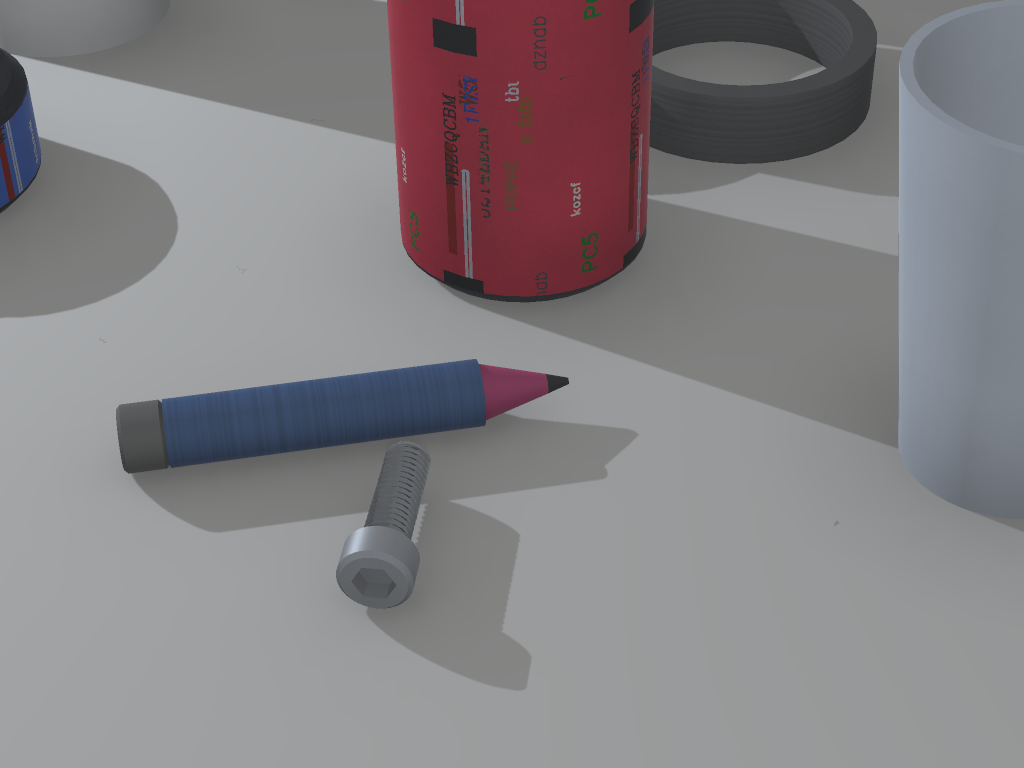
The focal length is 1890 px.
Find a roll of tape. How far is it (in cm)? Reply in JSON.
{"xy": [768, 108], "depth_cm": 59.5}
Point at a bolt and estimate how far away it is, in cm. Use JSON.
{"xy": [387, 533], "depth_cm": 44.3}
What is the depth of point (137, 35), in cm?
68.2
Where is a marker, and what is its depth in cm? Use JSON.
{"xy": [321, 413], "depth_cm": 48.5}
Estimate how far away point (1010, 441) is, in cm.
45.3
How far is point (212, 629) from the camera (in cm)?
44.5
